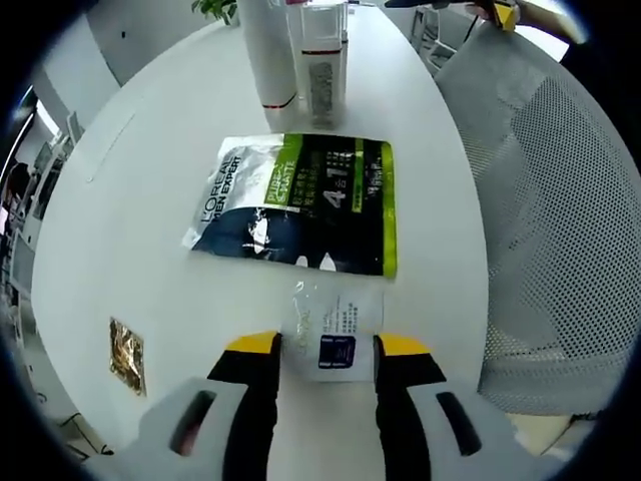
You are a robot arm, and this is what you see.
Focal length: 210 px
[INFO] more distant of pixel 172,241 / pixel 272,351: pixel 172,241
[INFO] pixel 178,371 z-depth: 11 cm
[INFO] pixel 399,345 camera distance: 9 cm
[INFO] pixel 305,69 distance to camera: 12 cm
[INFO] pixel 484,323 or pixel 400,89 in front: pixel 484,323
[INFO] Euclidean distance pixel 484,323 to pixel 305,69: 24 cm
